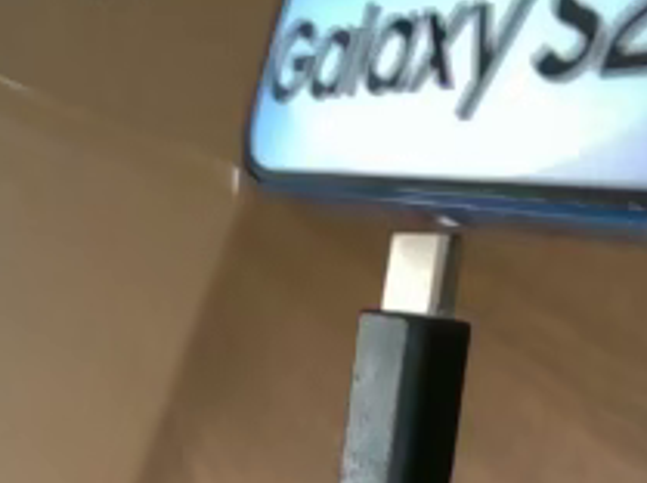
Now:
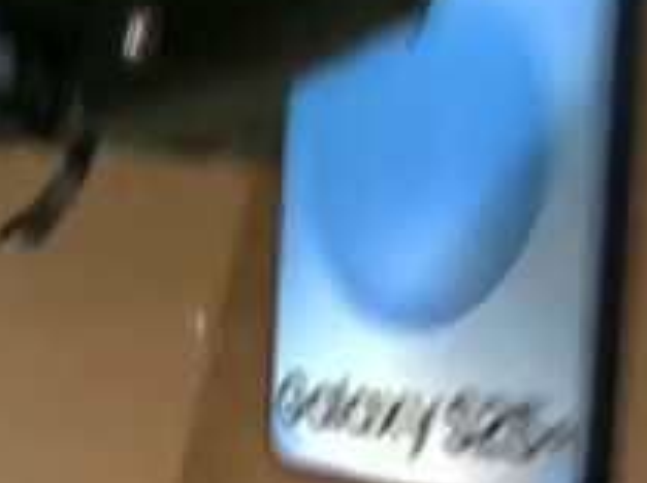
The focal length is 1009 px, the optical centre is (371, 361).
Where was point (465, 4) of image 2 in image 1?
out of view
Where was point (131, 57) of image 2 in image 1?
out of view
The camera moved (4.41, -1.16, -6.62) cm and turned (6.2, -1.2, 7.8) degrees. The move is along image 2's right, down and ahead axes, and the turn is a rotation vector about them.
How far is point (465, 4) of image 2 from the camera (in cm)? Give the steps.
Match in image 1: out of view, so can't triangulate
Estimated depth ≈ 16.0 cm
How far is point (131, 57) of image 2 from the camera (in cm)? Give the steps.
Match in image 1: out of view, so can't triangulate
Estimated depth ≈ 19.0 cm
